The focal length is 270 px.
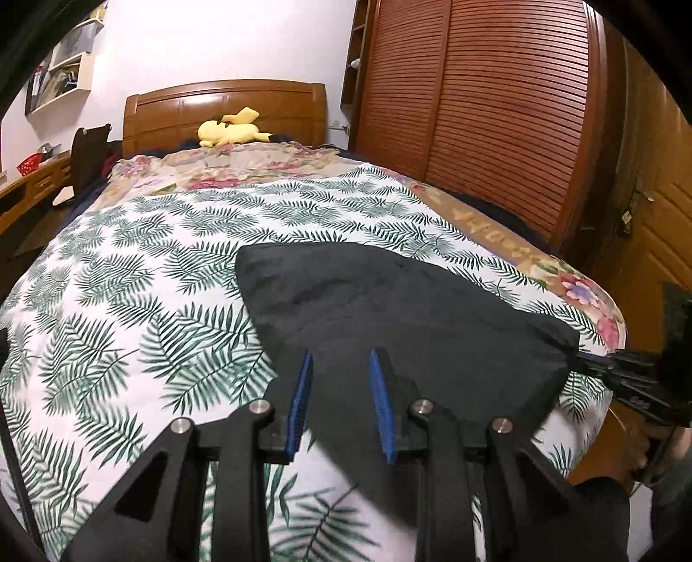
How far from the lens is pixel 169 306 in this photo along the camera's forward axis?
1.054ft

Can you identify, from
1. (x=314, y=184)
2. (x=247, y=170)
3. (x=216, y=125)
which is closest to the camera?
(x=314, y=184)

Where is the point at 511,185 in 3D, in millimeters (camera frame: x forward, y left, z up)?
(731, -579, 352)

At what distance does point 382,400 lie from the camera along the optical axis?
0.085m

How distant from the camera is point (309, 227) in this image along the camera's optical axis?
578 millimetres

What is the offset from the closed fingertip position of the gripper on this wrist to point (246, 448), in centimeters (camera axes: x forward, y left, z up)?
(-7.2, 2.6, -0.9)

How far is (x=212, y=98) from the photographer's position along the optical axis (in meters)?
1.271

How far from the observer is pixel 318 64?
1481 millimetres

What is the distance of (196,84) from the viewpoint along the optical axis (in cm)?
118.6

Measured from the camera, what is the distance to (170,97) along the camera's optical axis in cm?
113.4

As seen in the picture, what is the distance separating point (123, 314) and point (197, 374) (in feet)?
0.592

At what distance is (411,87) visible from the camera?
1.014 m

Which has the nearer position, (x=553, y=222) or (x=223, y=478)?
(x=223, y=478)

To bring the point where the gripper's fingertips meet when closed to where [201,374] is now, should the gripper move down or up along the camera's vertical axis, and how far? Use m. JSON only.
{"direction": "down", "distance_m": 0.057}

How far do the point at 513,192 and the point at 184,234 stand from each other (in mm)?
983

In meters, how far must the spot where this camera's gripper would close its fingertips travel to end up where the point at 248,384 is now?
0.161

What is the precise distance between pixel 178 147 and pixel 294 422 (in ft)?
5.776

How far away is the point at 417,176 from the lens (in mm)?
1151

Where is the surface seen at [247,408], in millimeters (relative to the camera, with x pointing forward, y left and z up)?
(74, 31, -39)

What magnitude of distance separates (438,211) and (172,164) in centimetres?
132.2

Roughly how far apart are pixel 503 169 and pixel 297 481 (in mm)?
1006

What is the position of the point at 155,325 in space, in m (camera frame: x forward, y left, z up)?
(0.285, 0.249, -0.051)

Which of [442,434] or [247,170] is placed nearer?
[442,434]

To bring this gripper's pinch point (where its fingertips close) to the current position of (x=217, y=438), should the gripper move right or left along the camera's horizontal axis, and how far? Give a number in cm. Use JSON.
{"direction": "left", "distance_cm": 3.9}

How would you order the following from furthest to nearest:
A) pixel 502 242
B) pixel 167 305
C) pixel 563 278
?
pixel 502 242
pixel 563 278
pixel 167 305

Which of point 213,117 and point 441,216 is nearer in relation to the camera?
point 441,216

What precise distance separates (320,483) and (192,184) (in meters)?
1.033
